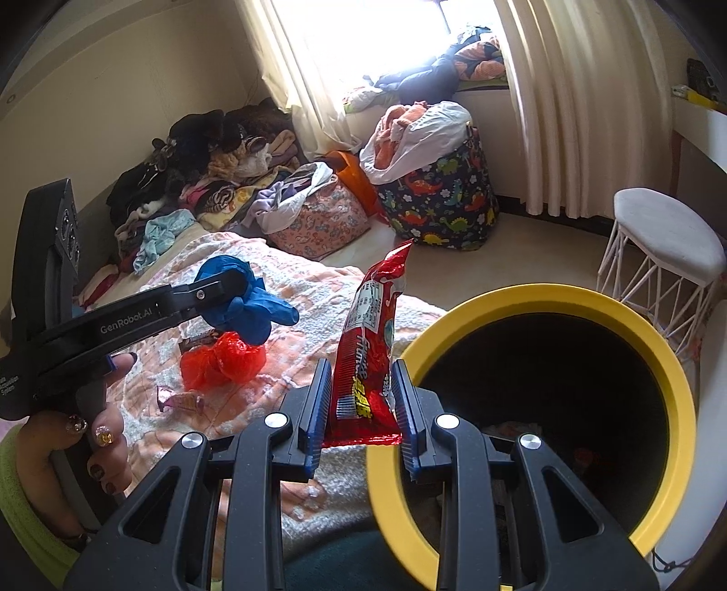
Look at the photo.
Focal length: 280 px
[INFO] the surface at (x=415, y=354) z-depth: 22.1 centimeters
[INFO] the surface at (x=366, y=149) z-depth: 107.0 centimeters
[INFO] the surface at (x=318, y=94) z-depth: 130.5 centimeters
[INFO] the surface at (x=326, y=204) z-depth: 137.1 centimeters
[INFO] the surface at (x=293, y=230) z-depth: 135.9 centimeters
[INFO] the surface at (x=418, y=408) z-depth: 8.6 centimeters
